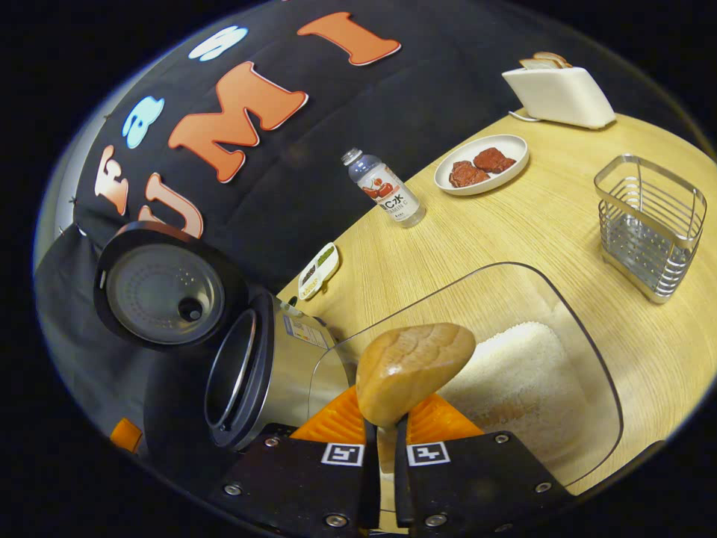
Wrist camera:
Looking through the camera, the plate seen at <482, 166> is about 36.3 centimeters away.
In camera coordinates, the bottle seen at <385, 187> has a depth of 38.1 centimeters.
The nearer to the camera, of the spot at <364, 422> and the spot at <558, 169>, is the spot at <364, 422>.
